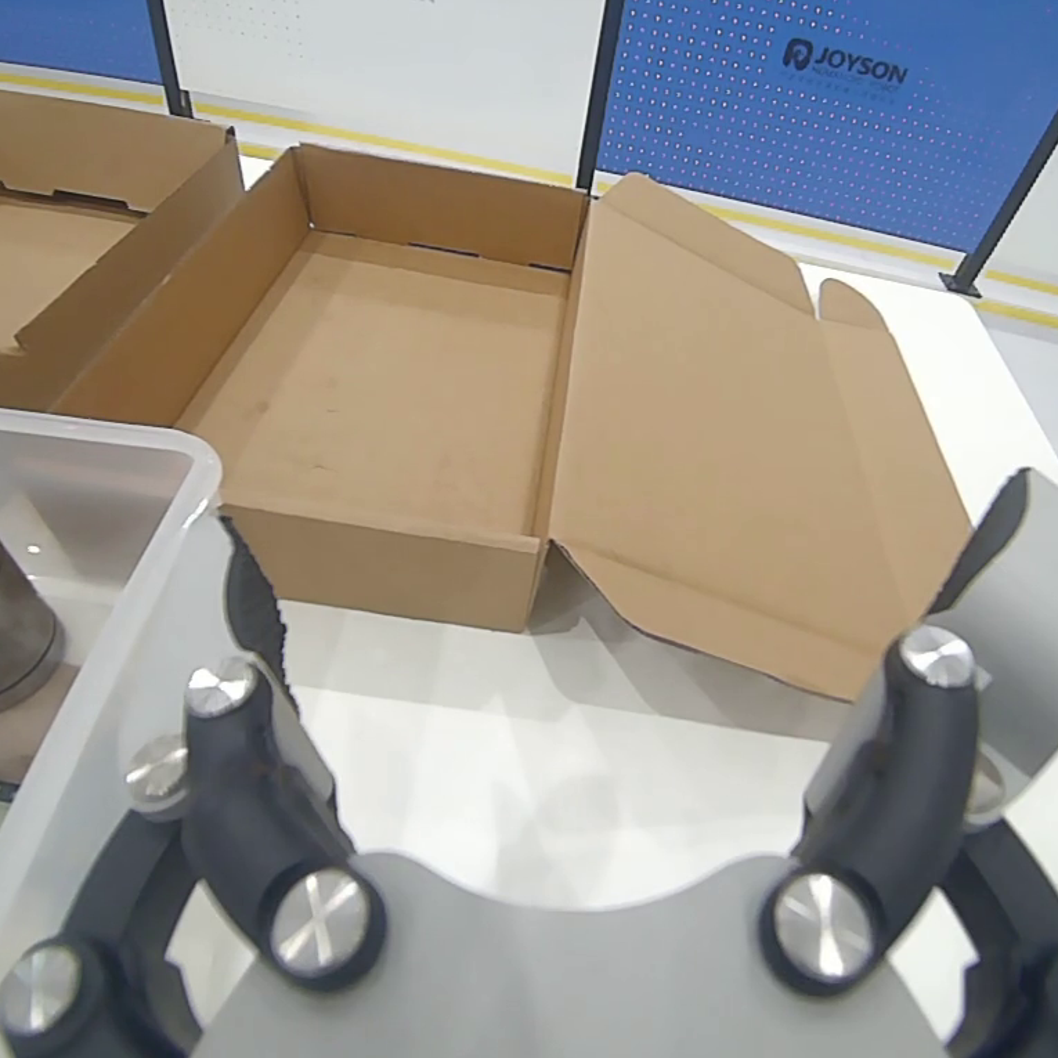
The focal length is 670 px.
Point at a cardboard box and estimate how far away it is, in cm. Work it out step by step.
Position in the image: (436, 378)
Opposite edges: (122, 325), (949, 474)
Apparent size = sqrt((949 - 122)**2 + (474 - 325)**2) = 840 px
Actual size ~ 48.5 cm
Depth = focal length * actual size / apparent size = 670 * 48.5 / 840 = 38.7 cm
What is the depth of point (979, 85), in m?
1.99
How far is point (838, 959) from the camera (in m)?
0.05
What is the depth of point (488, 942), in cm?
5.7
